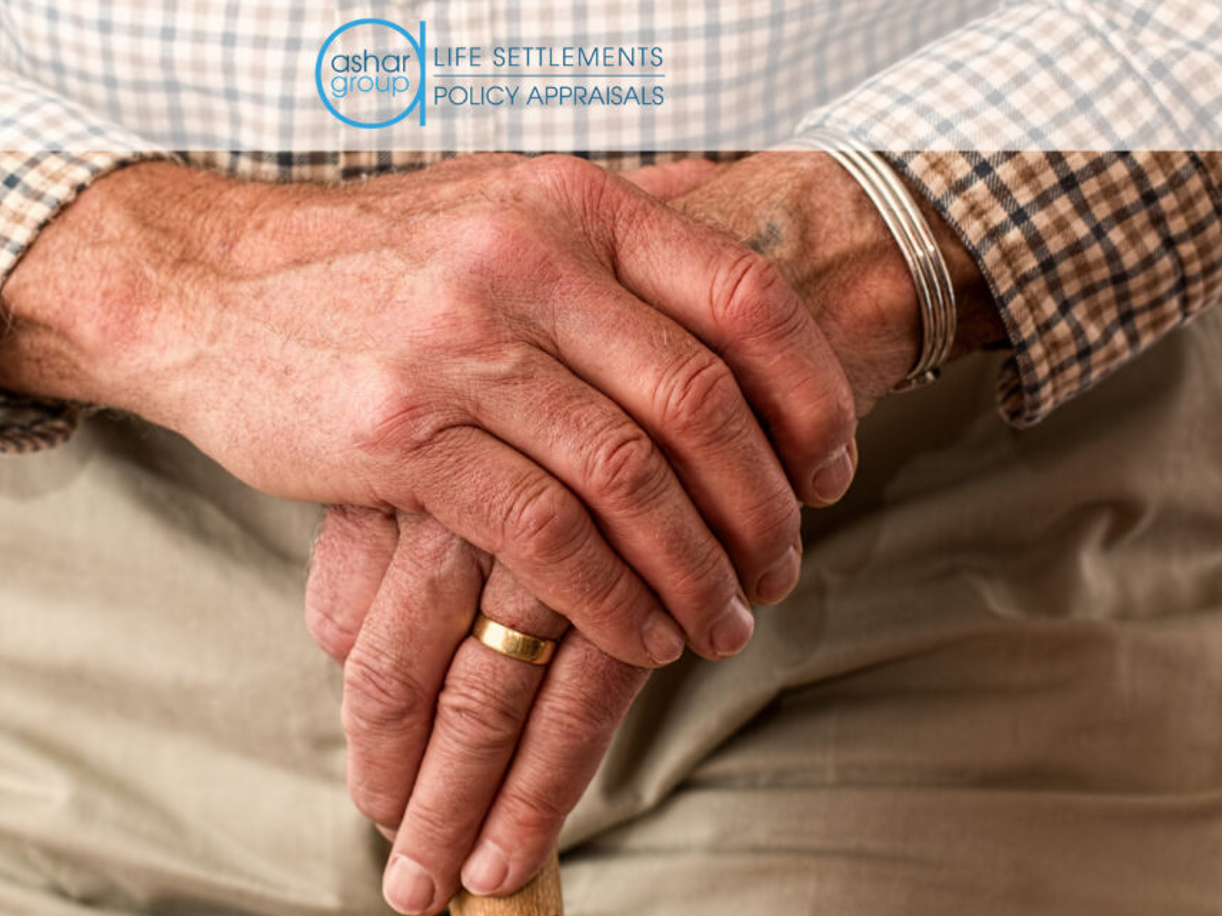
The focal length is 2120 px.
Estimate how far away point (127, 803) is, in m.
0.63
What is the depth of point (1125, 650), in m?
0.62
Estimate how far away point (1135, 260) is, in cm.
56.8
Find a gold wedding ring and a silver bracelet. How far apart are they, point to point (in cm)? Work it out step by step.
Gold wedding ring: at (512, 642), depth ≈ 53.8 cm
Silver bracelet: at (908, 243), depth ≈ 55.8 cm
Difference in the image plane ≈ 14.7 cm
Depth difference = 55.8 − 53.8 = 2.0 cm
Distance = √(difference in the image plane² + depth difference²) = √(14.7² + 2.0²) = 14.8 cm
